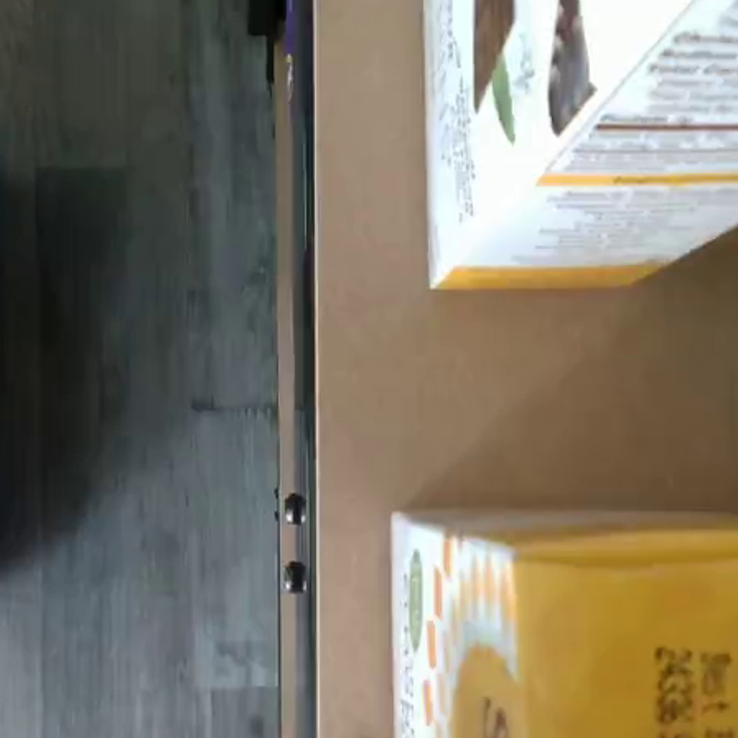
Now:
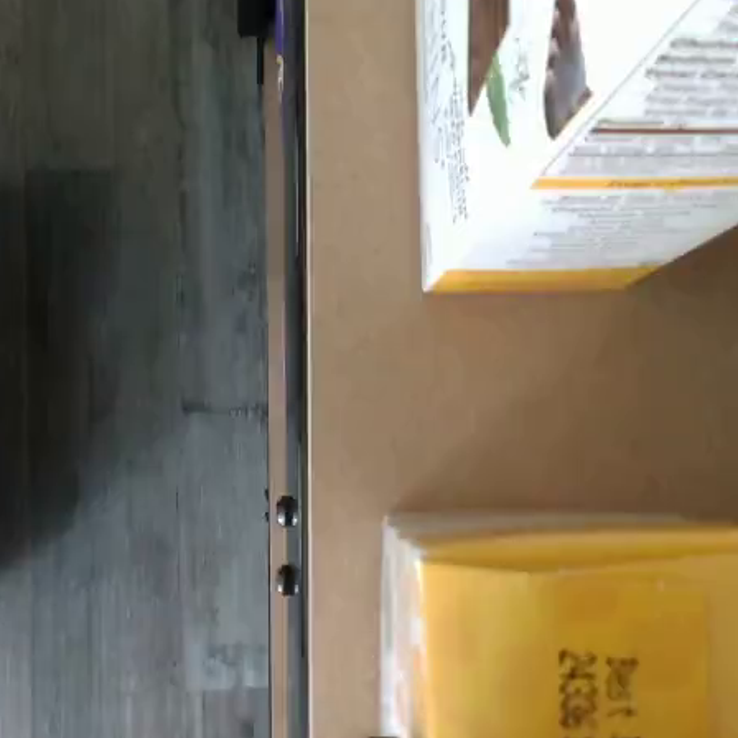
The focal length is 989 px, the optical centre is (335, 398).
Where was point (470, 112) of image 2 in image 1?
[476, 109]
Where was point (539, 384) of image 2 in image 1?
[546, 382]
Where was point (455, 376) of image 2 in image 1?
[462, 373]
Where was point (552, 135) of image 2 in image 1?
[557, 132]
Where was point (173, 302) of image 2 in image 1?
[184, 301]
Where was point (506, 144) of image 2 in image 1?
[511, 140]
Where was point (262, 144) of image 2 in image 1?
[272, 143]
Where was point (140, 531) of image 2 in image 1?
[151, 529]
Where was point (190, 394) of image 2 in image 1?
[200, 392]
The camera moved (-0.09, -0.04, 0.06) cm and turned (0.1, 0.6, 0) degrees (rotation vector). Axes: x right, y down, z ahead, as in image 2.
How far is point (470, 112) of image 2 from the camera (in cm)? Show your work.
Same point in image 1: (476, 109)
Lens distortion: small
Without the rotation = (476, 109) rotated by (-0.1, -0.6, 0) degrees = (465, 111)
Disparity in x = 465 − 470 = -5 px, too small to triangulate
Depth ≈ 18.8 cm
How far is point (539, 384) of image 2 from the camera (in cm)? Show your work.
Same point in image 1: (546, 382)
Lens distortion: small
Without the rotation = (546, 382) rotated by (-0.1, -0.6, 0) degrees = (535, 384)
Disparity in x = 535 − 539 = -4 px, too small to triangulate
Depth ≈ 25.4 cm
